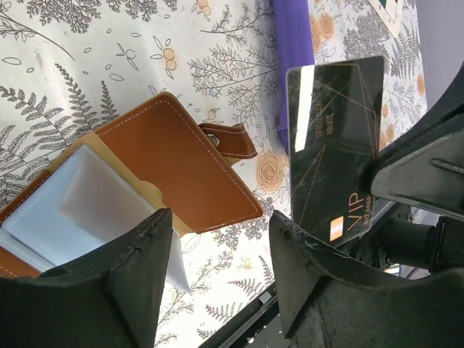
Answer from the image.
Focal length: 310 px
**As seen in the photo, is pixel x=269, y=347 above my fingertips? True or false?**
false

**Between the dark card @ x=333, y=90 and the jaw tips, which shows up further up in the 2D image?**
the dark card @ x=333, y=90

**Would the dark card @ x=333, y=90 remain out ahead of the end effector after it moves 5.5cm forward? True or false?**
false

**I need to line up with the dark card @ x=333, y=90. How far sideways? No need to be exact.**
0.05m right

